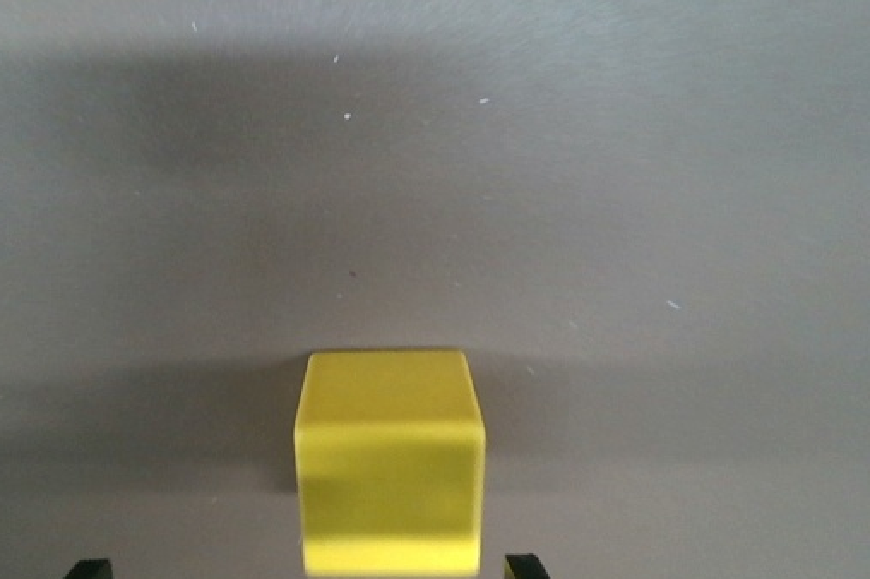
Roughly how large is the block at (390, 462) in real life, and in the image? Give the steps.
Real size ≈ 7.0 cm
Edge pixels: (390, 352), (390, 576)
Size in pixels = 576 - 352 = 224 px
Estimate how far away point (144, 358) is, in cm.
22.9
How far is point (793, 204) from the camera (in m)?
0.200
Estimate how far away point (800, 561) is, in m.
0.249
